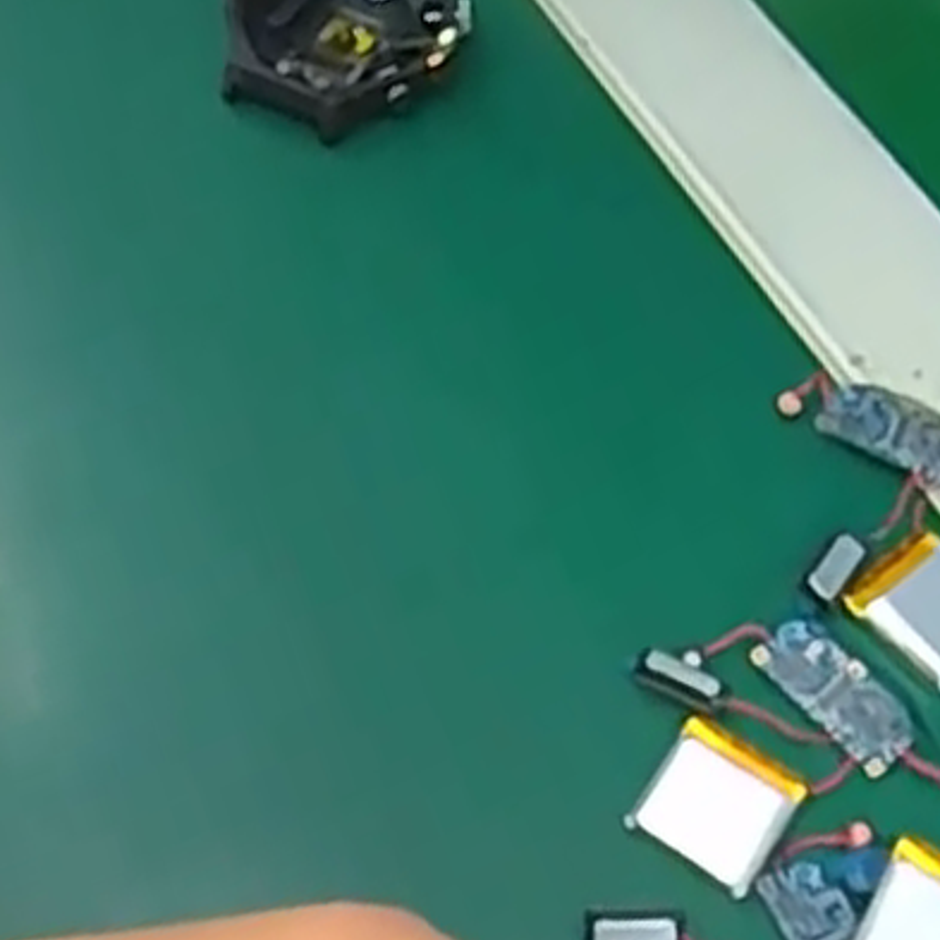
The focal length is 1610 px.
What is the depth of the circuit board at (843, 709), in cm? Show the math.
Opposite edges: (772, 630), (905, 757)
True size ≈ 3.0 cm
Size in pixels = sqrt((905 - 772)^2 + (757 - 630)^2) = 184 px
Depth = focal length * true size / size in pixels = 1610 * 3.0 / 184 = 26.2 cm
